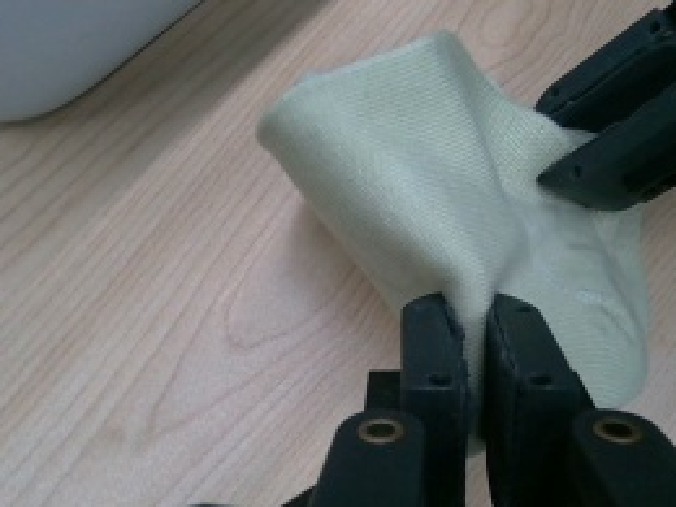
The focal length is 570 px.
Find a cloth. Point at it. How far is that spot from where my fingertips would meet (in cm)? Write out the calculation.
Where the fingertips would meet: at (456, 347), depth ≈ 11.4 cm
Cloth: at (414, 154), depth ≈ 9.8 cm
Forward = object depth - fingertip depth = 9.8 - 11.4 = -1.6 cm
Right of the fingertips ≈ -0.9 cm
Down from the fingertips ≈ -3.4 cm
Distance = √(forward² + right² + down²) = √((-1.6)² + (-0.9)² + (-3.4)²) = 3.9 cm
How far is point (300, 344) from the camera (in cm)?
14.5
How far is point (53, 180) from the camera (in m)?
0.148
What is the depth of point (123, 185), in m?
0.150
